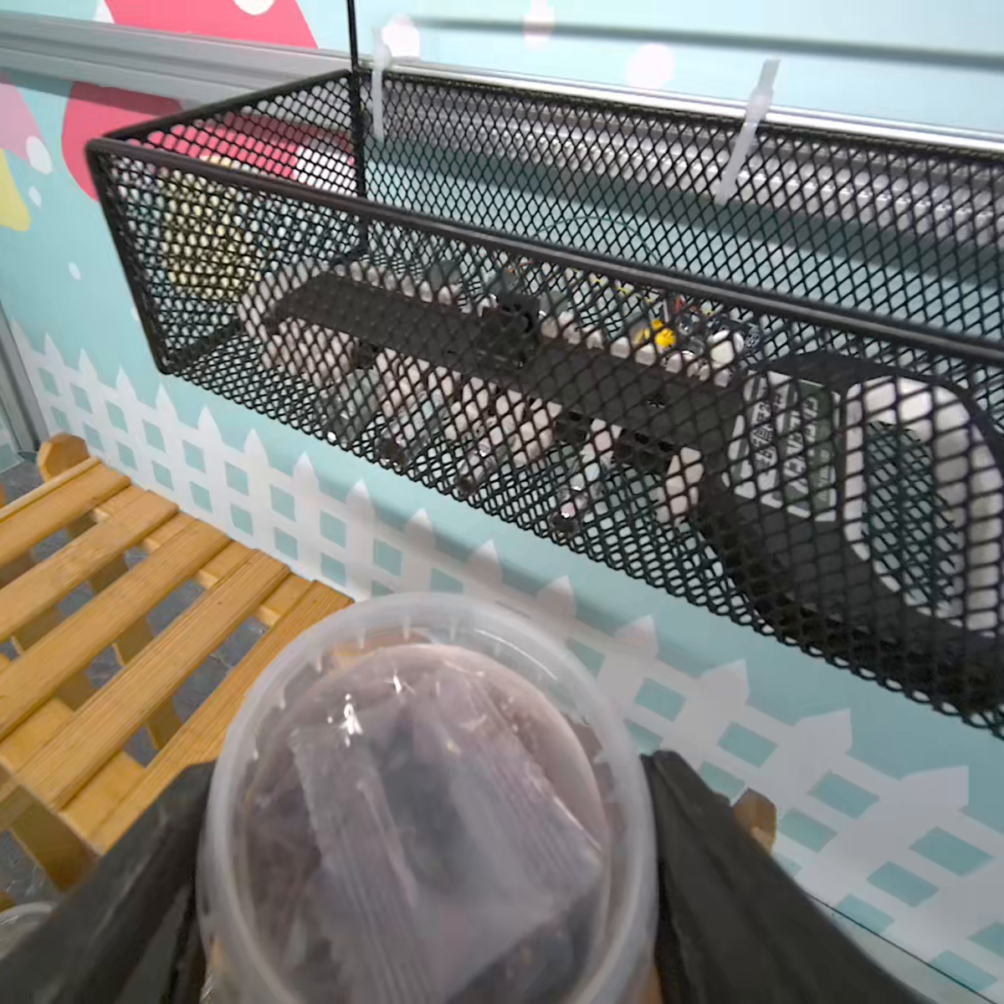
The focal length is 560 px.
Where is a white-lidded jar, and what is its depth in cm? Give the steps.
Location: (437, 747)
Edges: (209, 799), (648, 799)
Size in pixels = 648 − 209 = 439 px
Actual size ≈ 6.7 cm
Distance from the camera = focal length × actual size ÷ size in pixels = 560 × 6.7 ÷ 439 = 8.5 cm
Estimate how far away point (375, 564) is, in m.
0.522
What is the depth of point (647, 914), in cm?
8.0
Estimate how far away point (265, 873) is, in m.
0.081
